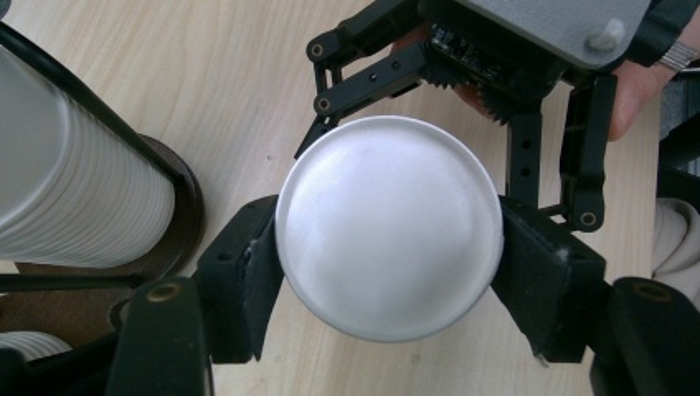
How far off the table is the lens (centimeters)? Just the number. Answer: 23.4
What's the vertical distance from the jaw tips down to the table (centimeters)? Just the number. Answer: 12.4
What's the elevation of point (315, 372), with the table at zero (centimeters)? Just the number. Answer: 0.0
